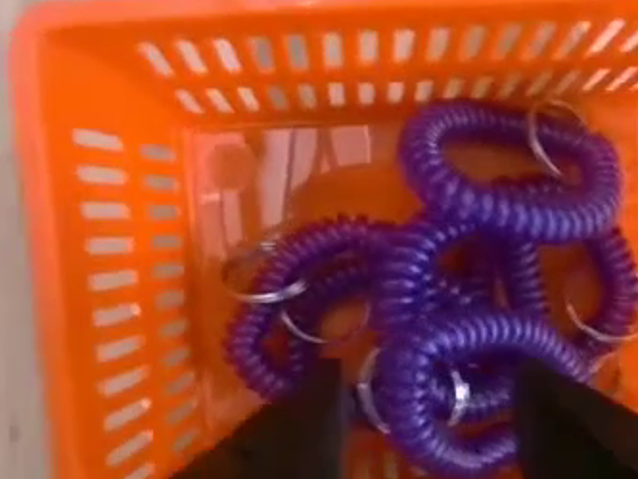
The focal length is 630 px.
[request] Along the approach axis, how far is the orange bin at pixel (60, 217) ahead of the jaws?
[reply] Approximately 1.2 centimetres.
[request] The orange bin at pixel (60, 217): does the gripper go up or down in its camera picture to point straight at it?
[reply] Up.
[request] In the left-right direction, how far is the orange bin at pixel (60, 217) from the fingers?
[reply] 6.6 centimetres to the left.
